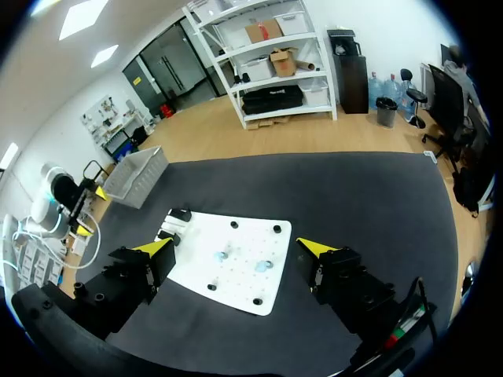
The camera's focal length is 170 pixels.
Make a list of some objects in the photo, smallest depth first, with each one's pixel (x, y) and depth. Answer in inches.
white perforated board: [238, 263], 9.9 in
white plastic basket: [130, 184], 25.2 in
black cabinet: [351, 71], 45.1 in
cardboard box: [283, 61], 47.5 in
white metal shelf: [300, 73], 51.6 in
white storage box: [260, 68], 54.6 in
white storage box: [315, 91], 57.0 in
white metal shelf: [302, 109], 65.0 in
black bag: [263, 100], 70.2 in
black bag: [139, 135], 143.6 in

